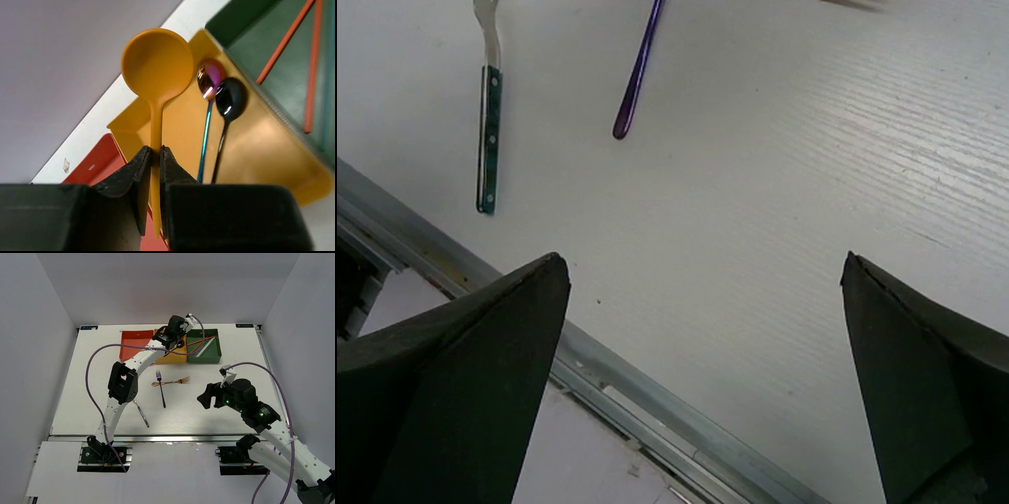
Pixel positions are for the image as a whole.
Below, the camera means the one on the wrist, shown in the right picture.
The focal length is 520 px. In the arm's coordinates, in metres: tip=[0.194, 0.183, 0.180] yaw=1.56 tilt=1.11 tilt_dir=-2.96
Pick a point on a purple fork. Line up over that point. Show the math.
Purple fork: pixel (651, 27)
Spot straight below the gripper: (821, 286)
Offset right in the image ≈ -0.114 m
Offset up in the image ≈ 0.182 m
Image right, in the arm's axes = (cos(yaw), sin(yaw)) = (cos(1.56), sin(1.56)) = (0.011, 1.000)
Image up, in the arm's axes = (-sin(yaw), cos(yaw)) = (-1.000, 0.011)
Move = offset right × image right + offset up × image up = -0.114 × (0.011, 1.000) + 0.182 × (-1.000, 0.011) = (-0.183, -0.112) m
Goal = tip + move = (0.194, 0.183) + (-0.183, -0.112) = (0.011, 0.071) m
Length of the move = √((-0.183)² + (-0.112)²) = 0.215 m
Lined up before the move (within 0.02 m)? 0.215 ≥ 0.02, so no
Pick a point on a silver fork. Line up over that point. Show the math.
Silver fork: pixel (489, 94)
Spot straight below the gripper: (821, 286)
Offset right in the image ≈ -0.253 m
Offset up in the image ≈ 0.149 m
Image right, in the arm's axes = (cos(yaw), sin(yaw)) = (cos(1.56), sin(1.56)) = (0.011, 1.000)
Image up, in the arm's axes = (-sin(yaw), cos(yaw)) = (-1.000, 0.011)
Move = offset right × image right + offset up × image up = -0.253 × (0.011, 1.000) + 0.149 × (-1.000, 0.011) = (-0.152, -0.251) m
Goal = tip + move = (0.194, 0.183) + (-0.152, -0.251) = (0.042, -0.068) m
Length of the move = √((-0.152)² + (-0.251)²) = 0.293 m
Lined up before the move (within 0.02 m)? 0.293 ≥ 0.02, so no
